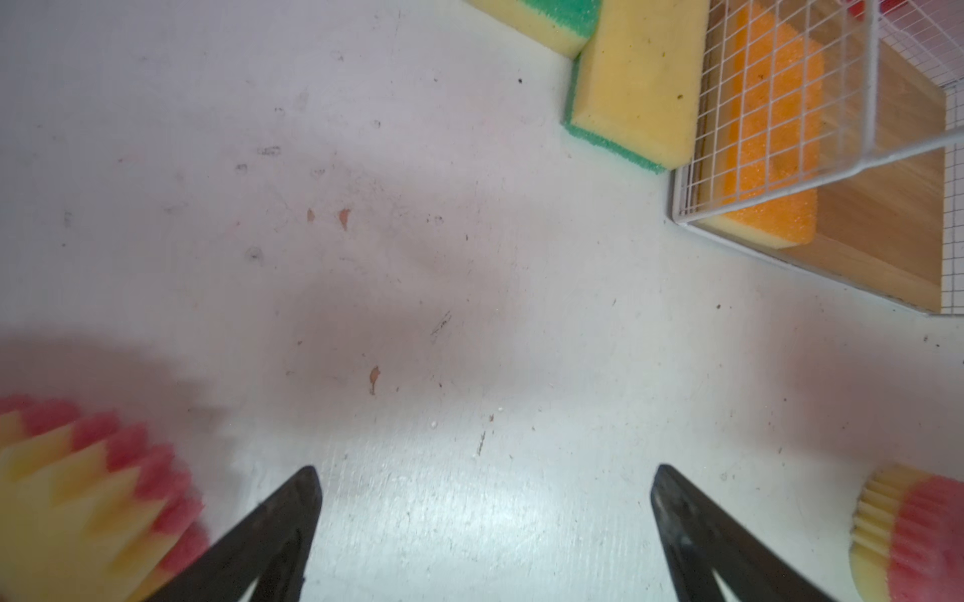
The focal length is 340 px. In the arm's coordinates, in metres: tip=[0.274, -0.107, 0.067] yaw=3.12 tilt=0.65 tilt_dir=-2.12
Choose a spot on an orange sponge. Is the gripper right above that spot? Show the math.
Orange sponge: pixel (754, 59)
Where the gripper would land: (434, 429)
Error right in the picture ≈ 0.163 m
Error up in the picture ≈ 0.177 m
Picture right, in the arm's axes = (cos(yaw), sin(yaw)) = (cos(3.12), sin(3.12)) = (-1.000, 0.022)
Picture up, in the arm's axes = (-sin(yaw), cos(yaw)) = (-0.022, -1.000)
Move = error right × picture right + error up × picture up = 0.163 × (-1.000, 0.022) + 0.177 × (-0.022, -1.000) = (-0.167, -0.173) m
Goal = tip + move = (0.274, -0.107) + (-0.167, -0.173) = (0.107, -0.280) m
Length of the move = √((-0.167)² + (-0.173)²) = 0.240 m
Lined up (within 0.02 m)? 0.240 ≥ 0.02, so no
